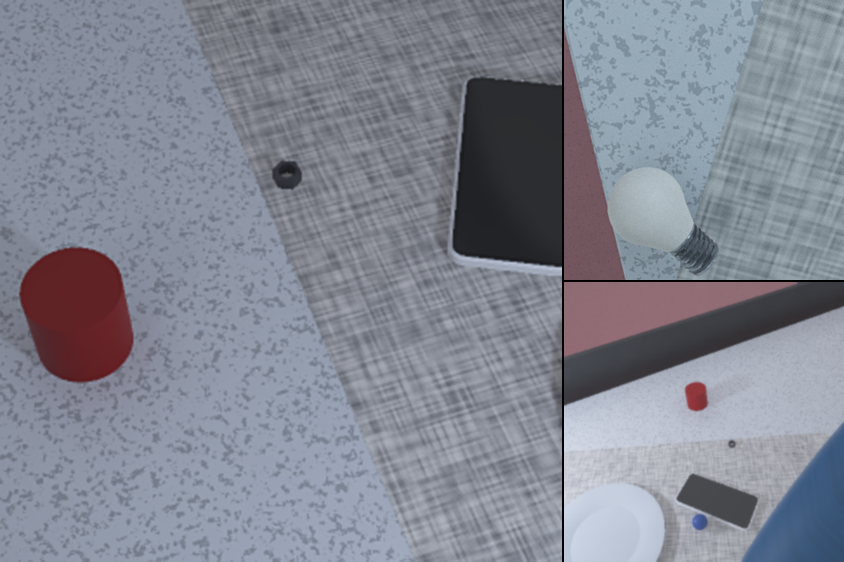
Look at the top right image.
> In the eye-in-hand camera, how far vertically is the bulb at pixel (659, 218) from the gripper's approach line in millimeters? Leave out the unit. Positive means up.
6
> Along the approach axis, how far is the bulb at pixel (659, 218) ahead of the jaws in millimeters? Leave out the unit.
23
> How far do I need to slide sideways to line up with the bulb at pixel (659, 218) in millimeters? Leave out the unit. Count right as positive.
-14
